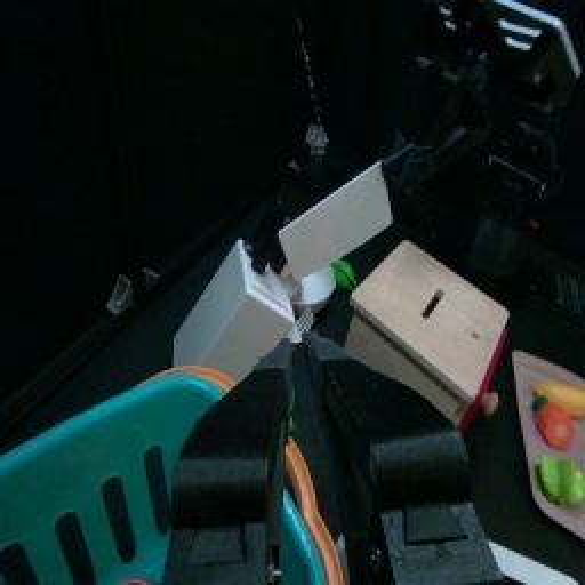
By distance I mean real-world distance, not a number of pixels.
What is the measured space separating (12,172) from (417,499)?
0.43m

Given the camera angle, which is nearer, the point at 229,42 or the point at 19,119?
the point at 19,119

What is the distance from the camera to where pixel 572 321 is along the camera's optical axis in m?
0.79

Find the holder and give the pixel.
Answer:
(245, 309)

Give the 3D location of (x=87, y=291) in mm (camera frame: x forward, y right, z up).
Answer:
(478, -276, 4)

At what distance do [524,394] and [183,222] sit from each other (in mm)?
630

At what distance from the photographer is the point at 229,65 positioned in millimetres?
630

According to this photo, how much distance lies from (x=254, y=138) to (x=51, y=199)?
1.539ft

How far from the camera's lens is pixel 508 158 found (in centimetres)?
81.5

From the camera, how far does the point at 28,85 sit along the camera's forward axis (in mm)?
341

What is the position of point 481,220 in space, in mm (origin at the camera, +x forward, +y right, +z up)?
(811, 426, 128)

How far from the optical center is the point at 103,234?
1.559 feet

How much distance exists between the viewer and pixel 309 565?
0.22 metres

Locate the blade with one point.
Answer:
(339, 218)

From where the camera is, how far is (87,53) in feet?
1.26

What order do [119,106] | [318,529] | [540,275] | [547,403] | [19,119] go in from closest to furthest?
[318,529]
[19,119]
[119,106]
[547,403]
[540,275]

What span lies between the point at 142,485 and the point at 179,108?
1.373ft

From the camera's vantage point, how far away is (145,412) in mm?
285

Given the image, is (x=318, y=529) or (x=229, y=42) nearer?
(x=318, y=529)
